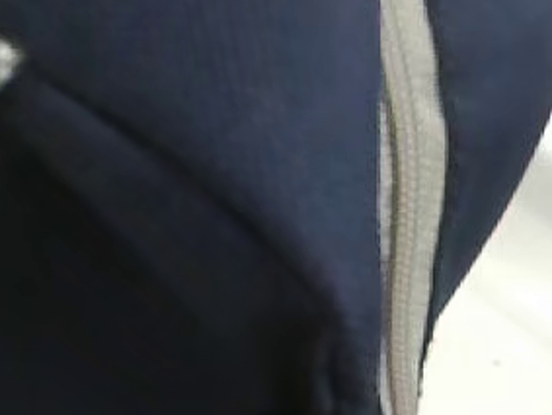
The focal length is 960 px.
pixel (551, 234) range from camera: 49.8 centimetres
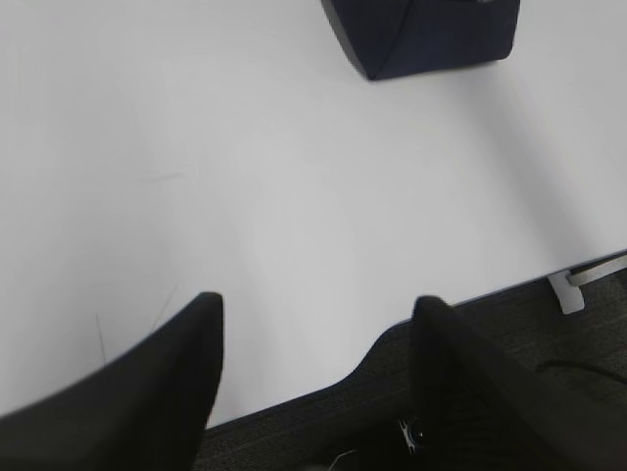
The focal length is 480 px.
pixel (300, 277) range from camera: 35.5 centimetres
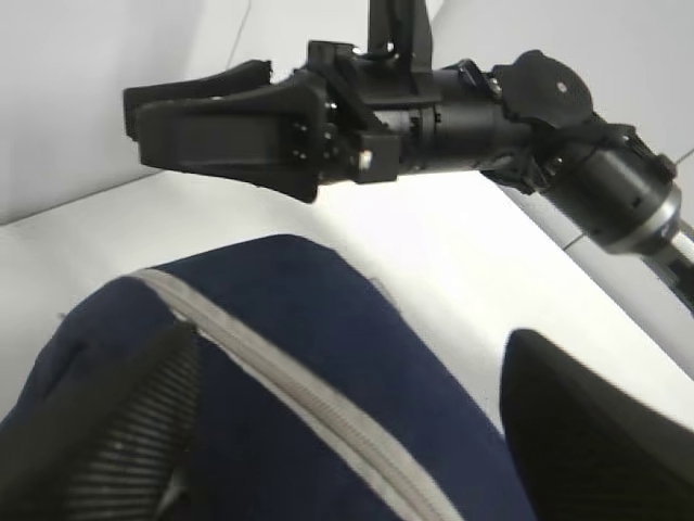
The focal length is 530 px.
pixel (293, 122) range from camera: 18.2 centimetres
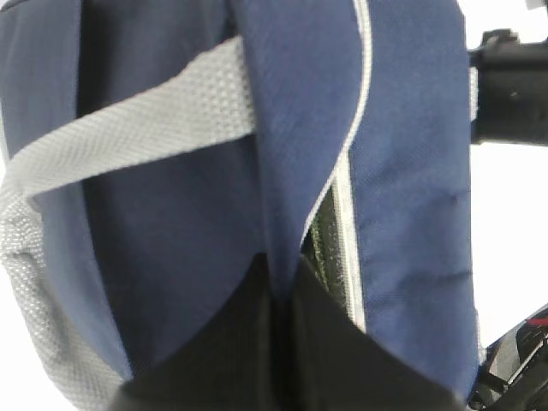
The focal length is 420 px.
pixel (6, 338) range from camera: 27.6 centimetres
